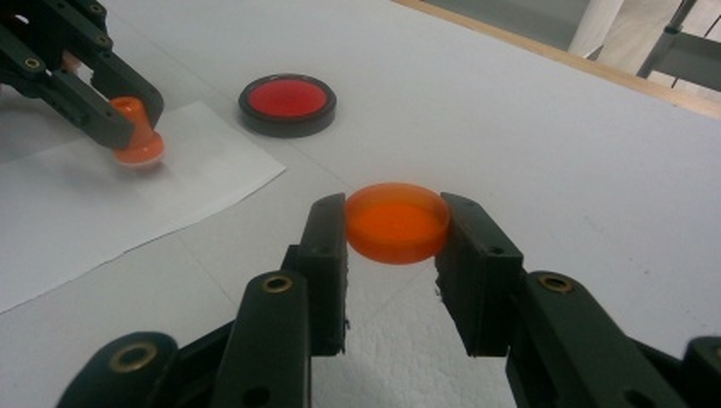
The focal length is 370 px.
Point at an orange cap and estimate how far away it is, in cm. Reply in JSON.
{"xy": [141, 155], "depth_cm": 19.7}
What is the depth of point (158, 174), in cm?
21.6
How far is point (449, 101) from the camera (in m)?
0.303
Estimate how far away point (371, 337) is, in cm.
15.5
